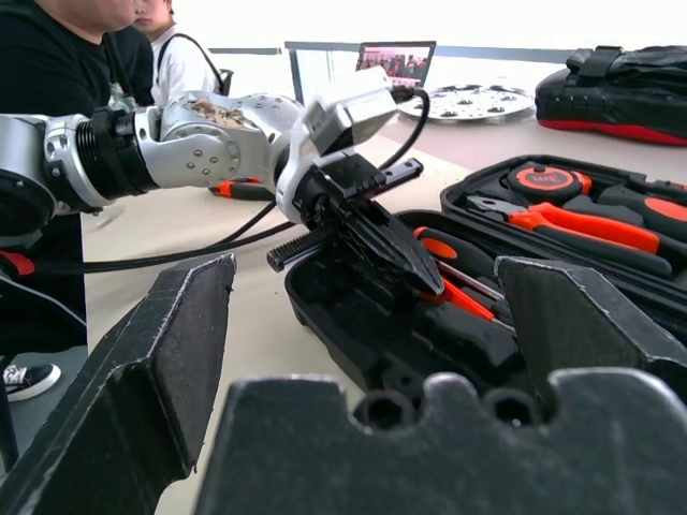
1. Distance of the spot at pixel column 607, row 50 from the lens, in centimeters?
Approx. 55.0 cm.
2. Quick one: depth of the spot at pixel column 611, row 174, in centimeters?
Approx. 34.7 cm.
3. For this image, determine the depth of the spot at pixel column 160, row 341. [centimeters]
Approx. 6.1 cm.
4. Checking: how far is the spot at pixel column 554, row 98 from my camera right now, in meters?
Approx. 0.534 m.
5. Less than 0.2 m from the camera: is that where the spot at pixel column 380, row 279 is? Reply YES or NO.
NO.
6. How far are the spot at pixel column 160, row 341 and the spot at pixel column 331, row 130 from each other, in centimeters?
Approx. 18.6 cm.
